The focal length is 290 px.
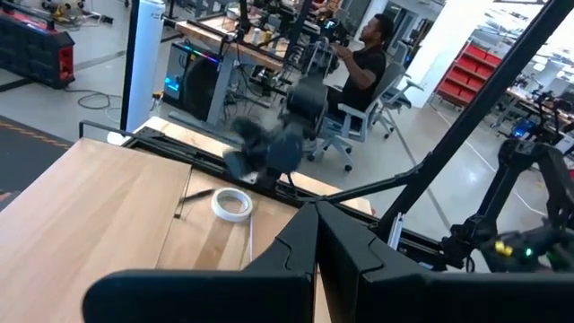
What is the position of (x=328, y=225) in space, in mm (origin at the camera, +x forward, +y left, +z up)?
(84, -12, -18)

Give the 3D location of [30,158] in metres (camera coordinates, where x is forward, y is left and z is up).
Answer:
(1.544, 1.391, 0.030)

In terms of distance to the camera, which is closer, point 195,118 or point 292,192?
point 292,192

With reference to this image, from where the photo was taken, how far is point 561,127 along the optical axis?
378.4cm

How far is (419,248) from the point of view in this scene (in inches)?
32.89

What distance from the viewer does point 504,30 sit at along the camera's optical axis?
4310 mm

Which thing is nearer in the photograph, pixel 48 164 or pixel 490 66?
pixel 48 164

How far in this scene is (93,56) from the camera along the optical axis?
270.2 cm

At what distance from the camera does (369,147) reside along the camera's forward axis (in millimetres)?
3273

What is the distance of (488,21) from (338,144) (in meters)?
3.551

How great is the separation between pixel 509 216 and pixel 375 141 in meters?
1.580

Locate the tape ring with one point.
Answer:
(231, 205)

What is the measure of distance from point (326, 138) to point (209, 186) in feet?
6.677

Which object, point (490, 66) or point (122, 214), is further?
point (490, 66)

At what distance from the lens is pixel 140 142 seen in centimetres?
77.3

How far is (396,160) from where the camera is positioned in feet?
10.703

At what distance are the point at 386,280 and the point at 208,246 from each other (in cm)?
60.4

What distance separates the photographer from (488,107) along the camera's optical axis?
2.000 ft
